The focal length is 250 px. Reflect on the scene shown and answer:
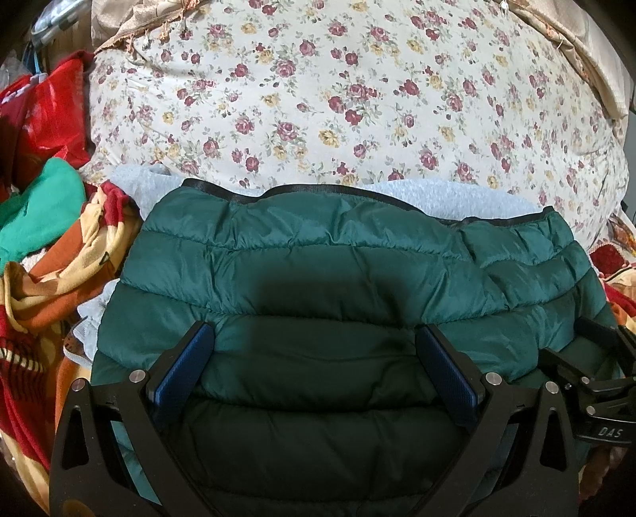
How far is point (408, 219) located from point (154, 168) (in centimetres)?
29.5

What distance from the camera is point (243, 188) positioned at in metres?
0.296

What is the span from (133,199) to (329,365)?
11.92 inches

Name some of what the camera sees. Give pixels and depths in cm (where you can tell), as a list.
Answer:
- cream floral quilt (358, 100): 26.6 cm
- bright green cloth (40, 215)
- red plastic bag (44, 115)

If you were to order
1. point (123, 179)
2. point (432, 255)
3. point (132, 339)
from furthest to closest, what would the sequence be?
1. point (123, 179)
2. point (432, 255)
3. point (132, 339)

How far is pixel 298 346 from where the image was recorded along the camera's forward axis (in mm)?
91

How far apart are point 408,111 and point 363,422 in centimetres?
33.8

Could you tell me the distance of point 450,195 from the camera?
0.249 metres

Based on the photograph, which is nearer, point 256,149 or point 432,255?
point 432,255

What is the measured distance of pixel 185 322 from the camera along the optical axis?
0.100 m

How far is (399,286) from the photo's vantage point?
10.5 cm

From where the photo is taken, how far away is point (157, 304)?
0.103 metres

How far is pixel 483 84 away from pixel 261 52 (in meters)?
0.343

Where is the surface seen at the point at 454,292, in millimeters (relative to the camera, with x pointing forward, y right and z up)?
(106, 69, -15)

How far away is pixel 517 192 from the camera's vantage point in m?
0.281

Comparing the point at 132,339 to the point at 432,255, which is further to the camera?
the point at 432,255

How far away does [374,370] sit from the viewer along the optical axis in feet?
0.280

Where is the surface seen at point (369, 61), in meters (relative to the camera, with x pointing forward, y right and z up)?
(0.243, 0.075, 0.268)
